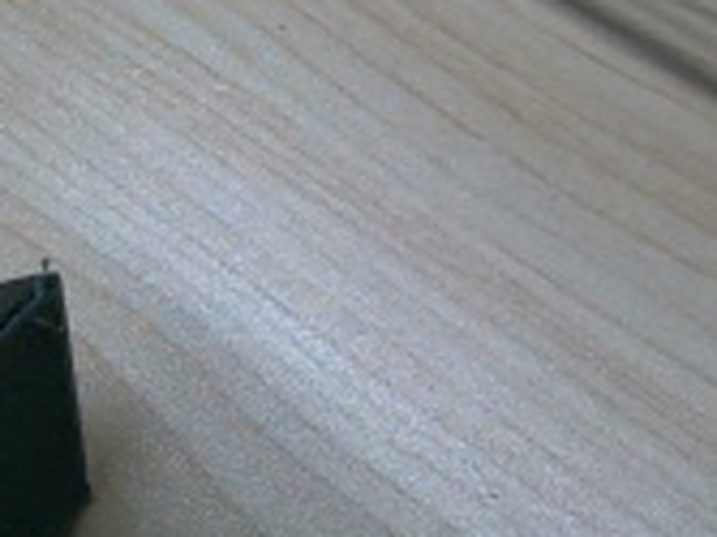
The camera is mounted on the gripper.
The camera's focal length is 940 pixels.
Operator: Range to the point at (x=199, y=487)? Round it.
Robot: about 10 cm
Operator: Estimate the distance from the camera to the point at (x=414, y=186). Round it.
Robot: about 11 cm
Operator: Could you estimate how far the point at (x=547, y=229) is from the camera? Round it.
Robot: about 11 cm
